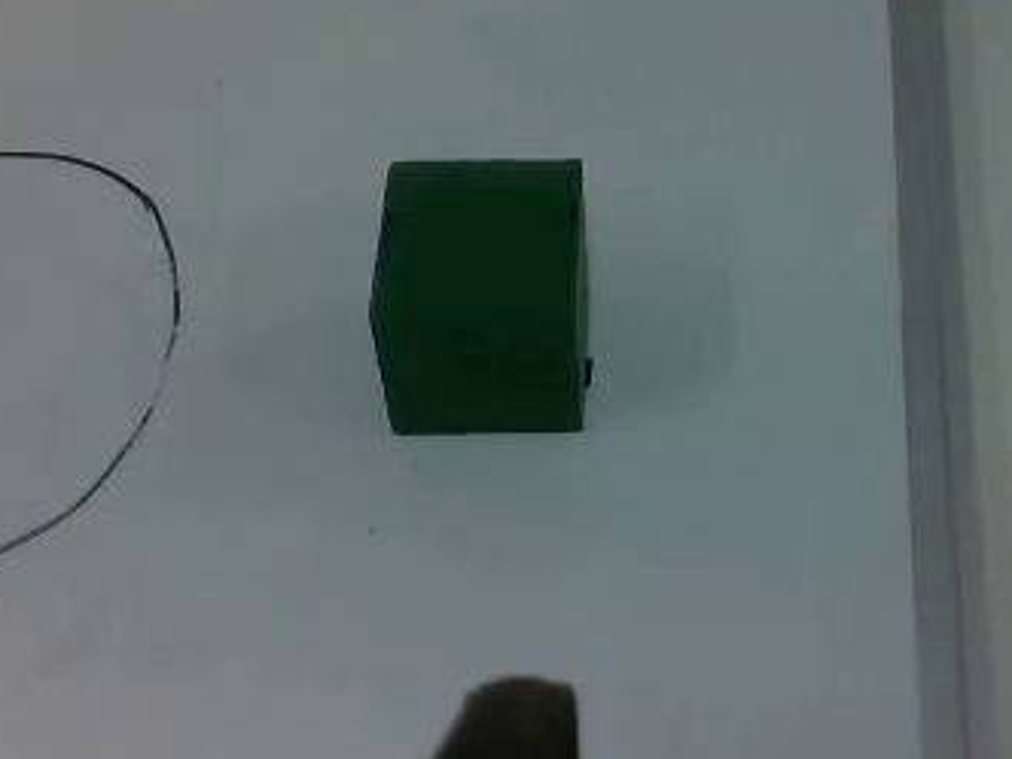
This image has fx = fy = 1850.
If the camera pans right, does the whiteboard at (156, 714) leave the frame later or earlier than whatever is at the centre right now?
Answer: earlier
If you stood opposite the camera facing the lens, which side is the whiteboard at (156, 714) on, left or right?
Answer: right
